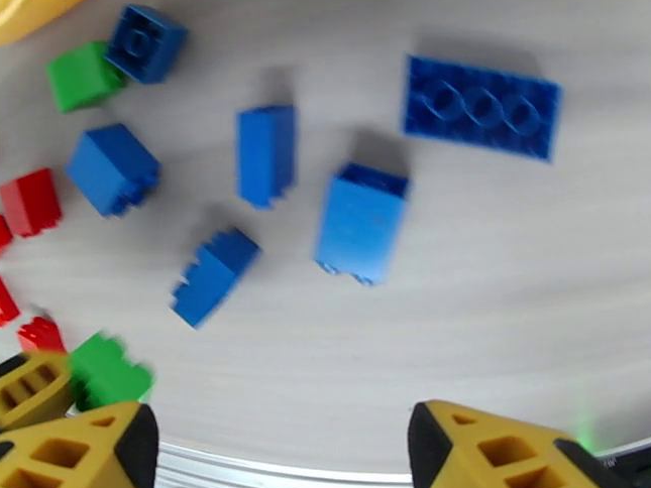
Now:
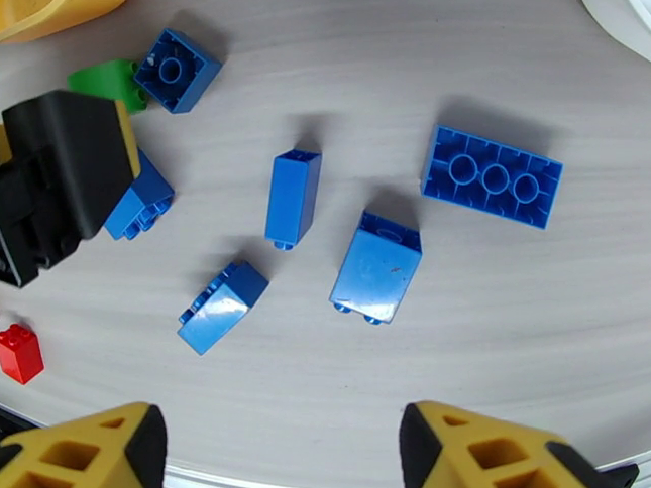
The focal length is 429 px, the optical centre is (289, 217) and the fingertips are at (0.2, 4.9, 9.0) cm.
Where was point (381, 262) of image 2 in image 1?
[364, 214]
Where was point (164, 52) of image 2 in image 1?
[129, 28]
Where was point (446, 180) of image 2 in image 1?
[429, 117]
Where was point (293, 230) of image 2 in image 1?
[265, 187]
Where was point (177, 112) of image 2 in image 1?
[148, 83]
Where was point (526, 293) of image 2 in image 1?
[539, 240]
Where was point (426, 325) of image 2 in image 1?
[426, 283]
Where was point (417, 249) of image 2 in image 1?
[402, 195]
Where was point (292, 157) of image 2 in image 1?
[257, 113]
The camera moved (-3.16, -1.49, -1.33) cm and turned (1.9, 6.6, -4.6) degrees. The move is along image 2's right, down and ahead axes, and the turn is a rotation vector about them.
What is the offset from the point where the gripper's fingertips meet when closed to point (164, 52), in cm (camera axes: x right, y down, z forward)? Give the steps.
Same point in image 1: (129, 28)
Lens distortion: too large to triangulate
Estimated depth ≈ 19.6 cm
Right of the camera ≈ -6.3 cm
Down from the camera ≈ -8.3 cm
Offset = (right, down, depth) - fingertips = (-6.3, -8.3, 19.6) - (0.2, 4.9, 9.0) = (-6.5, -13.2, 10.6) cm
Would closing now pinch that exact spot? no
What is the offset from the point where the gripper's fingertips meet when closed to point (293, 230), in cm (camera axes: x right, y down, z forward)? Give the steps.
Same point in image 1: (265, 187)
Lens distortion: small
Corrected for the turn = (265, 187) rotated by (-1.9, -6.6, 4.6) degrees = (217, 197)
Shift in x = 217 - 293 = -76 px
Pixels from centre = 217 - 289 = -72 px
Depth = (focal length * move right - pixels from centre * move ahead) / shift = (429 * (-3.16) - (-72) * (-1.33)) / (-76) = (-1355.64 - 95.76) / (-76) = -1451.4 / (-76) = 19.1 cm
Right of the camera = (x - centre x) * depth / focal length = (293 - 289) * 19.1 / 429 = 0.2 cm
Down from the camera = (y - centre y) * depth / focal length = (230 - 217) * 19.1 / 429 = 0.6 cm
Offset = (right, down, depth) - fingertips = (0.2, 0.6, 19.1) - (0.2, 4.9, 9.0) = (0.0, -4.3, 10.1) cm
Would closing now pinch that exact spot? no
